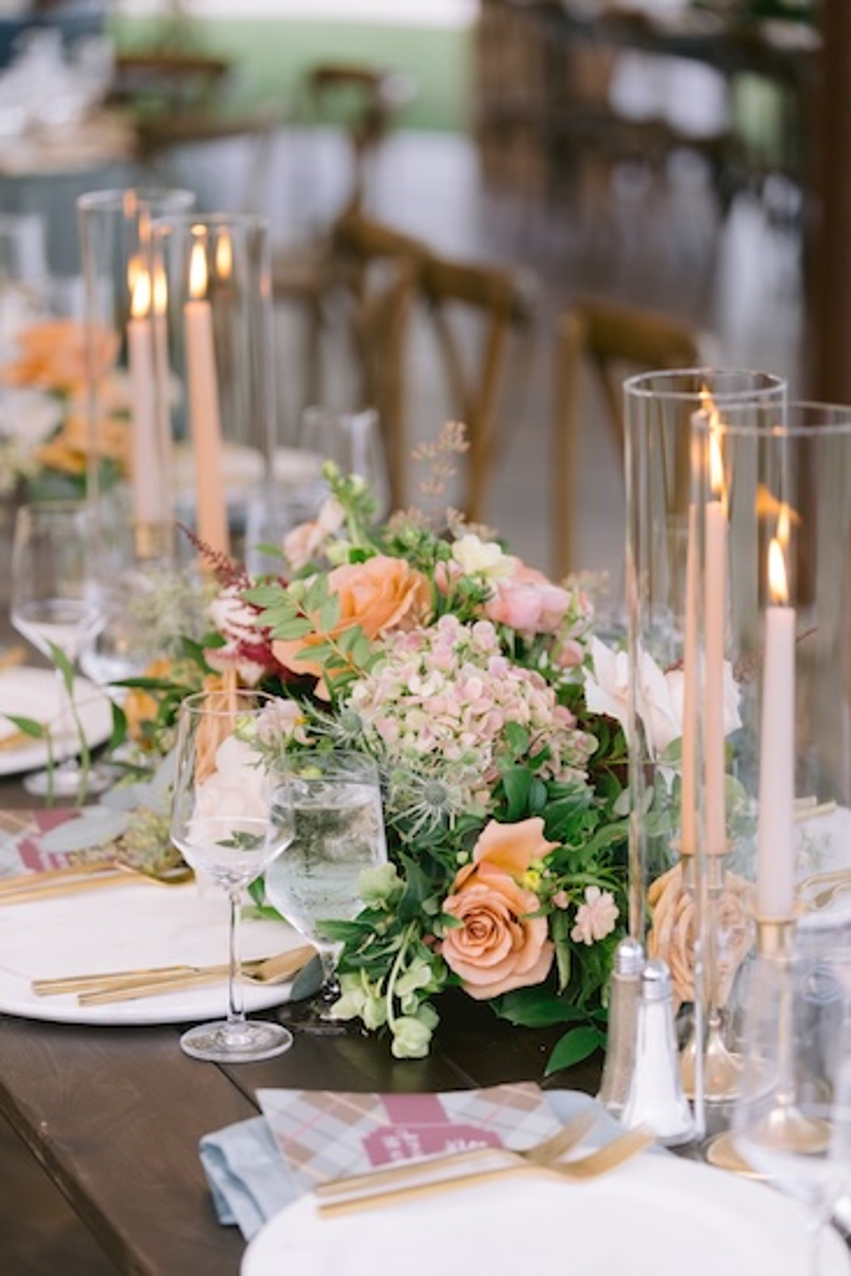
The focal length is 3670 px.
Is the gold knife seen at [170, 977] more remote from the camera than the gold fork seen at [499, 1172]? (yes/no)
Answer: Yes
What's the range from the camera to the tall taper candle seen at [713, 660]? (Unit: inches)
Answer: About 77.6 inches.
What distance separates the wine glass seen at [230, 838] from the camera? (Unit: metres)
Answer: 2.123 metres.
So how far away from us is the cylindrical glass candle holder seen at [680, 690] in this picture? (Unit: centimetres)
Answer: About 209.1 centimetres.
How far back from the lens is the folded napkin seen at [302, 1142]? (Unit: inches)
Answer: That's 77.3 inches.
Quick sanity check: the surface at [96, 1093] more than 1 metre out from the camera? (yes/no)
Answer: Yes
